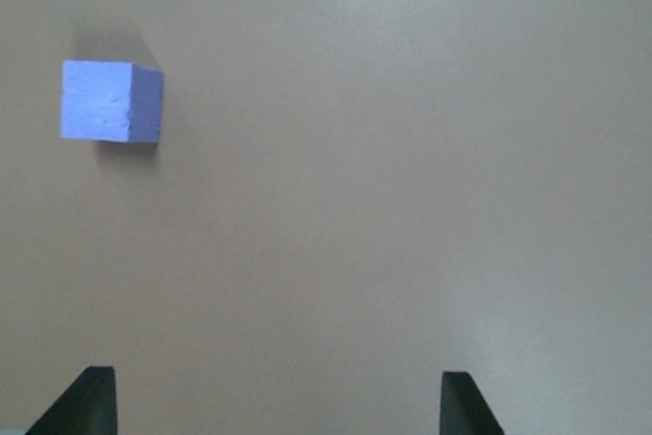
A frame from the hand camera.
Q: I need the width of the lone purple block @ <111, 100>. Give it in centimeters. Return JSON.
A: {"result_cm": 8.1}
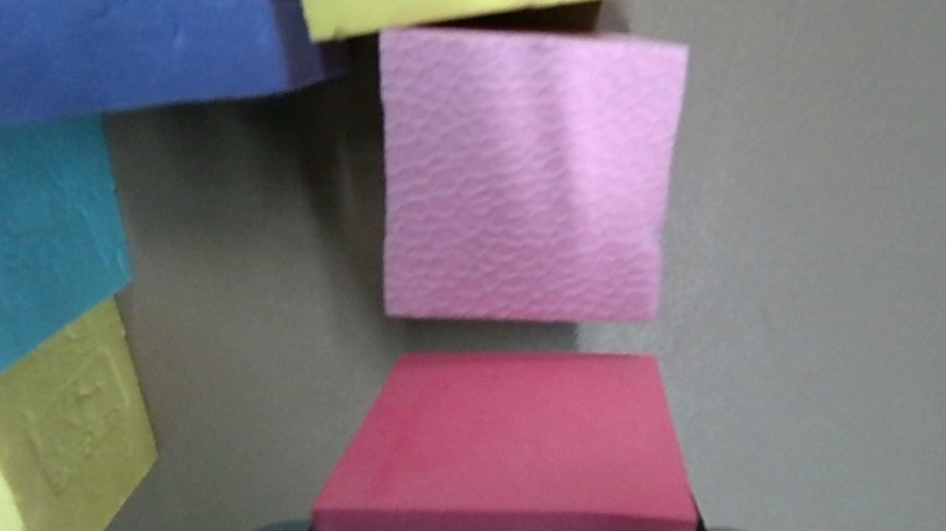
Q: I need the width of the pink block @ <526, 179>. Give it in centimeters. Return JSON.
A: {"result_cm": 5.7}
